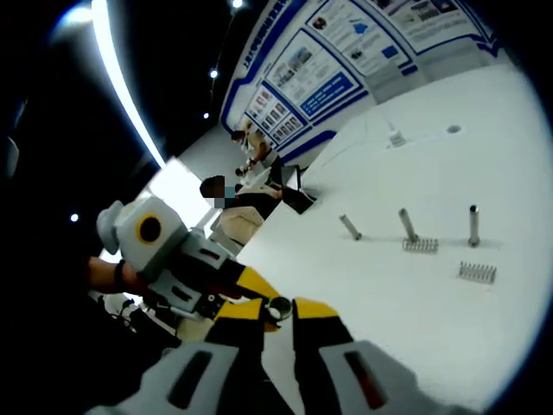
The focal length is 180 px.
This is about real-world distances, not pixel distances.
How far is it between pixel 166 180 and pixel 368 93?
439.2 cm

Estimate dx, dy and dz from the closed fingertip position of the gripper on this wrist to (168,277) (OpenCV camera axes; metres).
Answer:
(-0.111, -0.001, 0.019)

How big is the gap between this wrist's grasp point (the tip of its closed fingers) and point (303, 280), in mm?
214

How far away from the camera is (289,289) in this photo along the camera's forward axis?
13.18 inches

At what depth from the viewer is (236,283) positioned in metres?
0.139

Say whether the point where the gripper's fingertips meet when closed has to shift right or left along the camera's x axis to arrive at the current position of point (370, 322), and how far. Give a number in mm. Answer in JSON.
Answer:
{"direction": "right", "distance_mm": 106}

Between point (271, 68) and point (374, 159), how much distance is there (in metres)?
2.621

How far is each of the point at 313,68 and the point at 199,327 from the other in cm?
395.8

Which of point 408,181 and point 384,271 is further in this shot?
point 408,181

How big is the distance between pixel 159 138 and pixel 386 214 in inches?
180.59

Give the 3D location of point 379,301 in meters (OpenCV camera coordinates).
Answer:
(0.126, 0.109, 0.184)

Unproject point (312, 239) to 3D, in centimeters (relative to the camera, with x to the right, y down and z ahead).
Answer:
(7.5, 5.8, 40.7)

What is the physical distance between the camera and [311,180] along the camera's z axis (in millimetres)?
708

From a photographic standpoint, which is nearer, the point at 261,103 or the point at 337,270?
the point at 337,270

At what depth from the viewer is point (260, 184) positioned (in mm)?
2093

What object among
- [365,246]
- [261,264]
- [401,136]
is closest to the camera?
[365,246]

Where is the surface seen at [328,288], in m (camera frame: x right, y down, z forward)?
(0.079, 0.119, 0.267)

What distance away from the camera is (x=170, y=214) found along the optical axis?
5.98 inches

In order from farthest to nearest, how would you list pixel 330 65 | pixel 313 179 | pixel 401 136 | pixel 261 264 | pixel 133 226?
pixel 330 65, pixel 313 179, pixel 261 264, pixel 401 136, pixel 133 226

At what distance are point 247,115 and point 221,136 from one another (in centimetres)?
127.2

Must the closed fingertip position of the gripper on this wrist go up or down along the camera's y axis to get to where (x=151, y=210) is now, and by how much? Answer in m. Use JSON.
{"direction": "up", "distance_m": 0.065}

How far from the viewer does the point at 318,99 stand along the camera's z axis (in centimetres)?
216.3

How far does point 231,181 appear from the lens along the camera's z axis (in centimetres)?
440.5

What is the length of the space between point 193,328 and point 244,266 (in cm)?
306.3

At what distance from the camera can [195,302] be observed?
126 mm

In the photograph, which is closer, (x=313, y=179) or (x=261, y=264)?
(x=261, y=264)

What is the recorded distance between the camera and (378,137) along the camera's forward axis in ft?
1.708
